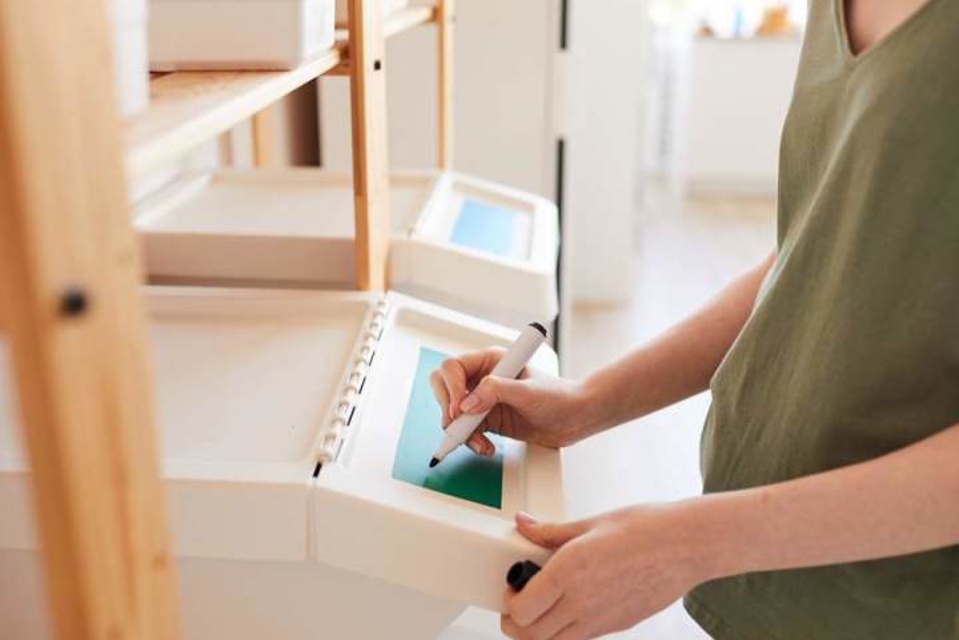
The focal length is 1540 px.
(1) Measure longest side of the white marker located at <500, 371>. (Unit: cm)
Solution: 13.6 cm
(2) Can you estimate how wide the white marker located at <500, 371> actually is, in cm?
Solution: 1.5 cm
(3) Give me the depth of the white marker located at <500, 371>. (Unit: cm)
Solution: 115.4 cm
(4) The teal label card located at <428, 439> or the white plastic bin located at <320, 249>: which one is farther away from the camera?
Solution: the white plastic bin
